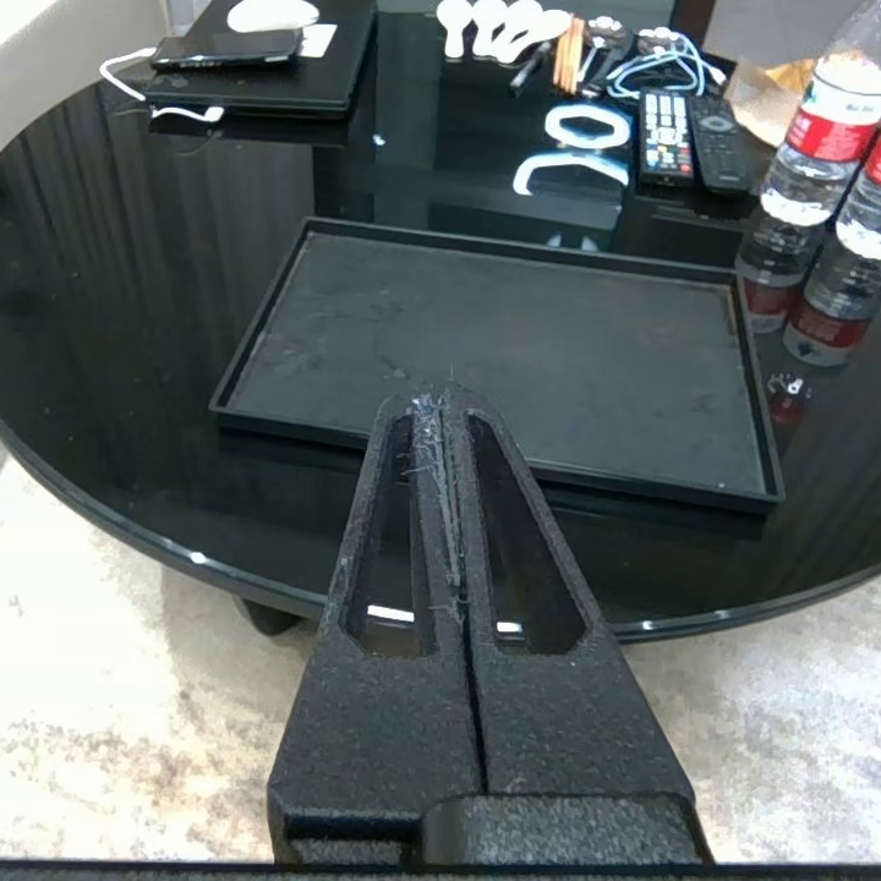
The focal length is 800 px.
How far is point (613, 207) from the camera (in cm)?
74.5
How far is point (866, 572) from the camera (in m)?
0.453
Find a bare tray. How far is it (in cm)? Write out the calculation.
Position in the image: (514, 343)
Endpoints: (253, 321), (759, 397)
Span in the image = √((759 − 253)² + (397 − 321)²) = 512 px
Physical span ≈ 36.7 cm
Depth = focal length × physical span / span in the image = 800 × 36.7 / 512 = 57.3 cm
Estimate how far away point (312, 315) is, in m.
0.609
